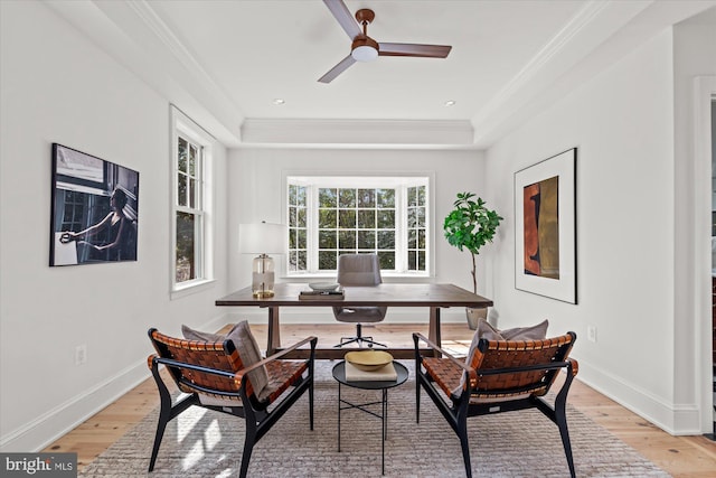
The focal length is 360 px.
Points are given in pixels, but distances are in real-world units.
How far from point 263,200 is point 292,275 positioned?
1.11 m

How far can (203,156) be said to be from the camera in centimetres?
434

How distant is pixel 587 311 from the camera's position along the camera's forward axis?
116 inches

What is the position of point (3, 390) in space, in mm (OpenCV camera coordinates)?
(-1725, 736, 1750)

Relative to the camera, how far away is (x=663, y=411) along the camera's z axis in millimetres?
2199

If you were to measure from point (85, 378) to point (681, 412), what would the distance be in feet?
12.1

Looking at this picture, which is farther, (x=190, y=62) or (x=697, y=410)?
(x=190, y=62)

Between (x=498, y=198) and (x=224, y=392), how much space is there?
402 centimetres

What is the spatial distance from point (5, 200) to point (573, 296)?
12.7ft

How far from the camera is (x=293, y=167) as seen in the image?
4918mm

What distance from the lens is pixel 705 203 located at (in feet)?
6.96

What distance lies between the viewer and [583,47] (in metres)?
2.50

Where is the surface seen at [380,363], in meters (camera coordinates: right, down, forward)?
(0.12, 0.64, 1.86)

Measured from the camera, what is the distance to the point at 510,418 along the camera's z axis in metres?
2.33

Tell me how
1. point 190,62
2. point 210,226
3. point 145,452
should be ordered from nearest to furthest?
point 145,452 < point 190,62 < point 210,226

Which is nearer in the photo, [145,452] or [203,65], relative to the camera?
[145,452]

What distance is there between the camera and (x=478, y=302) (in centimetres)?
255

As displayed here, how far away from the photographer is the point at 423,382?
2.11 meters

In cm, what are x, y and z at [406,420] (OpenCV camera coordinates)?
(31, 115, 229)

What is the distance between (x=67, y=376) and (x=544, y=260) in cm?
387

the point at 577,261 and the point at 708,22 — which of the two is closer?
the point at 708,22

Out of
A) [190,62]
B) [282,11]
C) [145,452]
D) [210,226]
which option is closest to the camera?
[145,452]

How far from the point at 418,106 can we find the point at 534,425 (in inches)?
128
